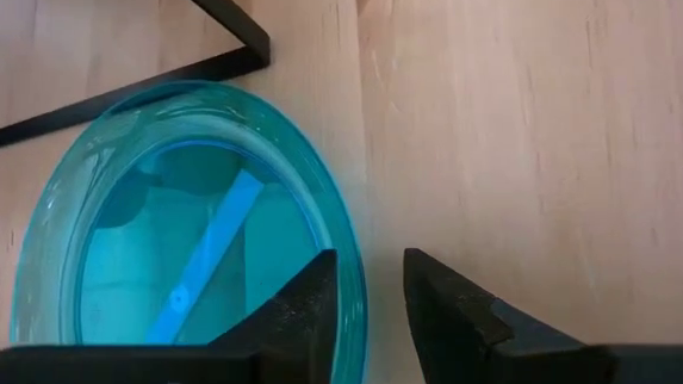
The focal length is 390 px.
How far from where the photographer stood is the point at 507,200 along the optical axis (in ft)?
0.346

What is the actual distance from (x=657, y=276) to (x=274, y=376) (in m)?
0.097

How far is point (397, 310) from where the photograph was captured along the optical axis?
0.371 ft

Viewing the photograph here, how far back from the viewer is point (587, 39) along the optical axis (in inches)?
4.07

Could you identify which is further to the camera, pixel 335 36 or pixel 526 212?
pixel 335 36

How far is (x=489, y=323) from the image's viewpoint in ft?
0.208

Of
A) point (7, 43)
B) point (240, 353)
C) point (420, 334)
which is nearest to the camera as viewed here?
point (240, 353)

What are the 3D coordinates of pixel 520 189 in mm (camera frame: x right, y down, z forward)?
(49, -1, 105)

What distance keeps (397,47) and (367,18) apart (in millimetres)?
16

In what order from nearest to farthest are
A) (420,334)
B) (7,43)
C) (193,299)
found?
(420,334)
(193,299)
(7,43)

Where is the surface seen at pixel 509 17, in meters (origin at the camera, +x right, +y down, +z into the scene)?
(0.049, -0.051, 0.112)

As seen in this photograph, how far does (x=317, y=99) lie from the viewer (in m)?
0.134

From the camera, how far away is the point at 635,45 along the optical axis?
0.099m

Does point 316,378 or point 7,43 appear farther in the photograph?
point 7,43

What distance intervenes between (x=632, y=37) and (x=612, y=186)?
0.039m

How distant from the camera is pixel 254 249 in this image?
0.128m

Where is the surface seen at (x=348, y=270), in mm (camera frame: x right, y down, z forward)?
(2, 24, 120)

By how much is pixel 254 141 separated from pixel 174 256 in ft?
0.172

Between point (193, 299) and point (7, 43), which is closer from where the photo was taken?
point (193, 299)

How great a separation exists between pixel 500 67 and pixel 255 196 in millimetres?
86

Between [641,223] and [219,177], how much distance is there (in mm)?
125

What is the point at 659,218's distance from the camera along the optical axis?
92mm

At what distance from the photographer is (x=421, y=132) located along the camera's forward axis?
118 mm
